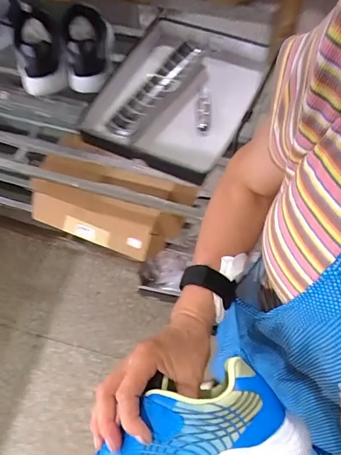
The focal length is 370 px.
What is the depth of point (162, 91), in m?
0.631
